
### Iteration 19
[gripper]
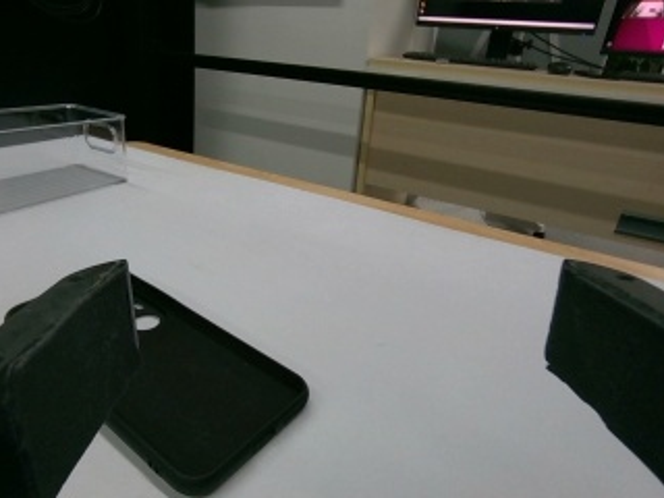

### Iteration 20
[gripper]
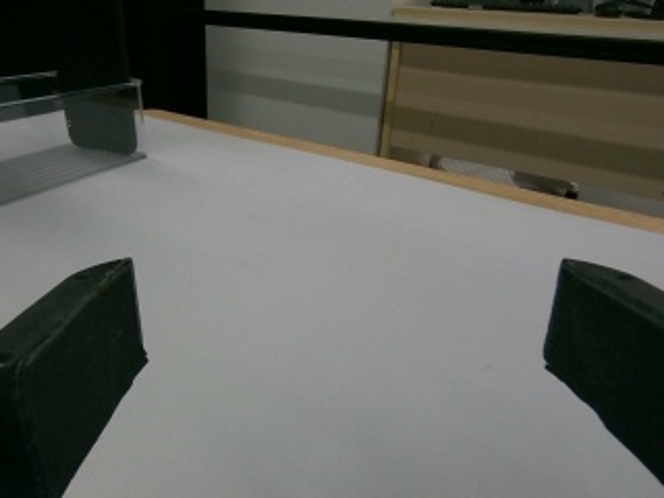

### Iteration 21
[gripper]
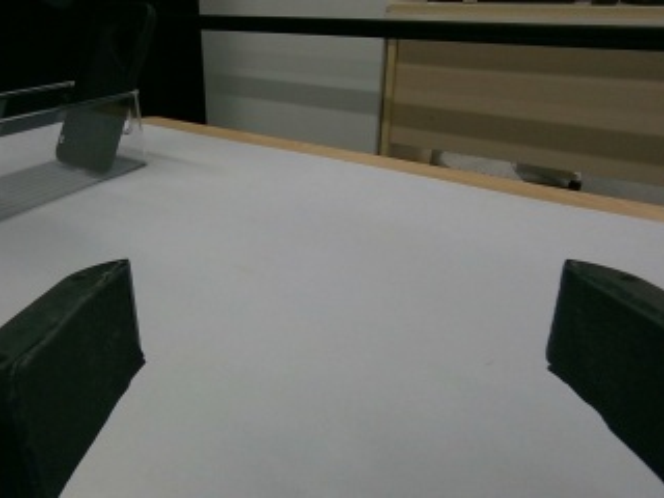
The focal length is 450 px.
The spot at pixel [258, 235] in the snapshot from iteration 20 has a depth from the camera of 317 millimetres.
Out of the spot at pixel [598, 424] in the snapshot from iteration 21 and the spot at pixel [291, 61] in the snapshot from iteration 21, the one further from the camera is the spot at pixel [291, 61] in the snapshot from iteration 21.
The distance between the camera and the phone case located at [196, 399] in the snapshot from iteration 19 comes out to 215 millimetres.
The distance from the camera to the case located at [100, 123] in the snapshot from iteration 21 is 389 millimetres.
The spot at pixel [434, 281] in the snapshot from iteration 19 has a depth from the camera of 353 millimetres.
